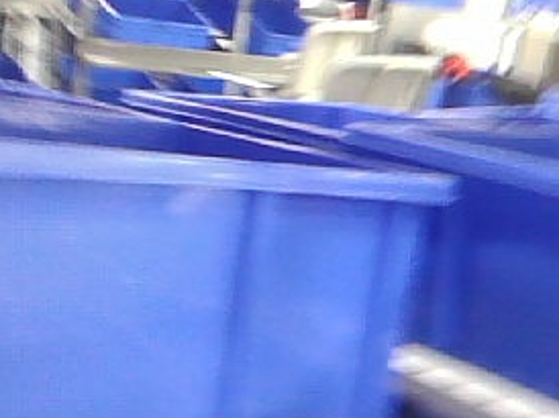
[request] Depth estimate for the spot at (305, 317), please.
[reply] 0.596 metres.
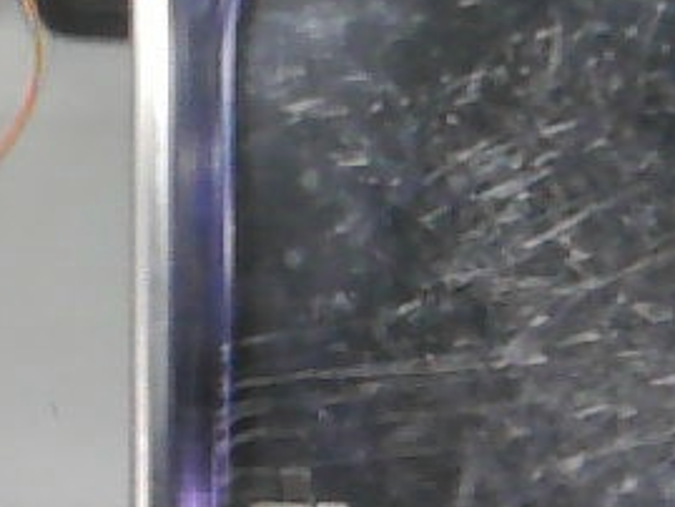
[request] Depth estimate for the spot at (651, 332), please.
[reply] 0.181 metres.
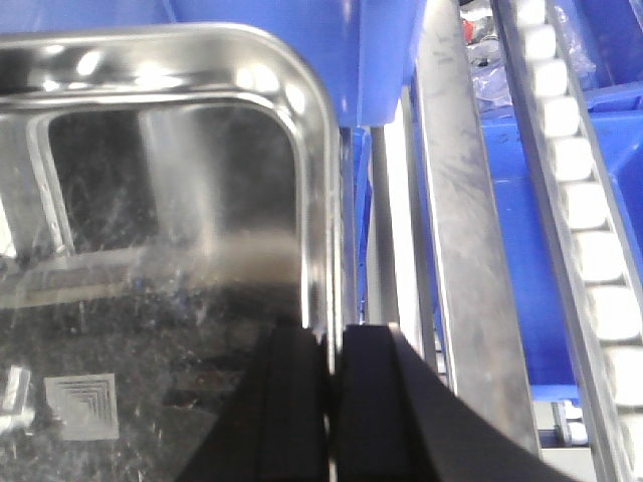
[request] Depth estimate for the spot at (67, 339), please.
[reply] 0.170 metres.
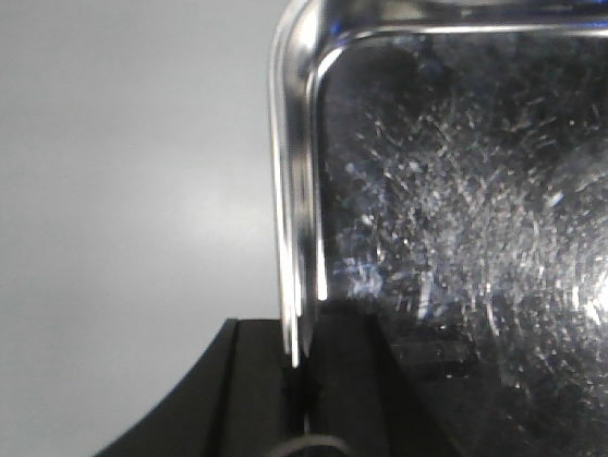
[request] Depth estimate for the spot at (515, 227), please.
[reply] 0.146 metres.
